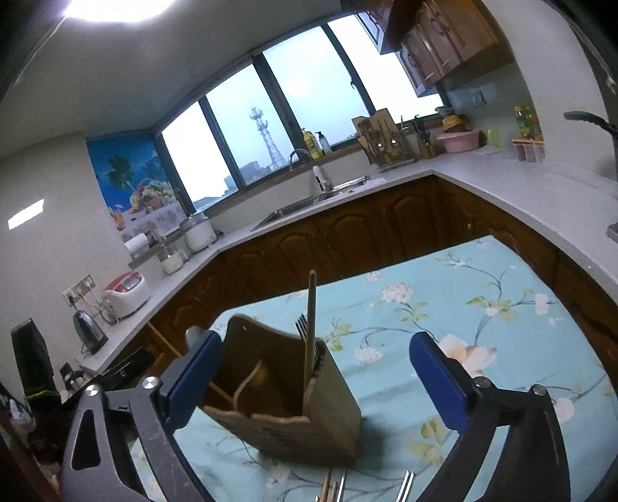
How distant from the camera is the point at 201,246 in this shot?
6.630ft

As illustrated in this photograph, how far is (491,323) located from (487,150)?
125.3 cm

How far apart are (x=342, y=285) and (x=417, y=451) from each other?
38.3 cm

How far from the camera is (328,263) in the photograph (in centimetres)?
157.2

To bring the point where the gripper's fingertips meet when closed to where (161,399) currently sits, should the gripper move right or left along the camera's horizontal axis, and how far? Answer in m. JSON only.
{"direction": "left", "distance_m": 0.054}

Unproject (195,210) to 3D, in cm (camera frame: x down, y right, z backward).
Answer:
(-63.5, -139.8, -251.2)

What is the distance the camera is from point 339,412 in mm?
185

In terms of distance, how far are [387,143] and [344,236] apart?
0.89m

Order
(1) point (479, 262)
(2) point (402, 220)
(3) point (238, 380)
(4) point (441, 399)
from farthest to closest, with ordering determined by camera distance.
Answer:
(2) point (402, 220) → (1) point (479, 262) → (3) point (238, 380) → (4) point (441, 399)

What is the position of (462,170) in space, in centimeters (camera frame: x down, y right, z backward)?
(-40.4, 63.8, -81.3)

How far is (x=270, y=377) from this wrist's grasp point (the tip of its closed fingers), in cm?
12.1

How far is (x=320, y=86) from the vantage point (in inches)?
73.42

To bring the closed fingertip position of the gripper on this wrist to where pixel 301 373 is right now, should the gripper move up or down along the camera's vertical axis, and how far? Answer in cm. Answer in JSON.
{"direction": "down", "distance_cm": 6.9}

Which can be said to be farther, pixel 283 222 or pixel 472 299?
pixel 283 222

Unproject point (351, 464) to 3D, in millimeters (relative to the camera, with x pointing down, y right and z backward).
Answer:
(214, 41, -185)

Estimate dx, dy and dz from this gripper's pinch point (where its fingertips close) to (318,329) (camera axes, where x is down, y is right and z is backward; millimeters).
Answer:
(82, 7, -293)

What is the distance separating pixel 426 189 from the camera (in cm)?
119.3

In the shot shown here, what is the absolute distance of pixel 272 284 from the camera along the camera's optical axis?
1735 mm

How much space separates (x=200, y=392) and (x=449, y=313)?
345mm

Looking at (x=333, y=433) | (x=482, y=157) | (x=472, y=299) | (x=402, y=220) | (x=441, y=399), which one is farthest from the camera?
(x=402, y=220)

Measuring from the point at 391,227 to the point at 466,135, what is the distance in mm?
810

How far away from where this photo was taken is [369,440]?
0.20 meters

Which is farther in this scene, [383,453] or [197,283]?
[197,283]

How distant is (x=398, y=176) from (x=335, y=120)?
1.21 metres

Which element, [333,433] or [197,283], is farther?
[197,283]

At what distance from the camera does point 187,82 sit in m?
1.55

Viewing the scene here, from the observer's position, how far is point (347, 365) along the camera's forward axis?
31.9 cm
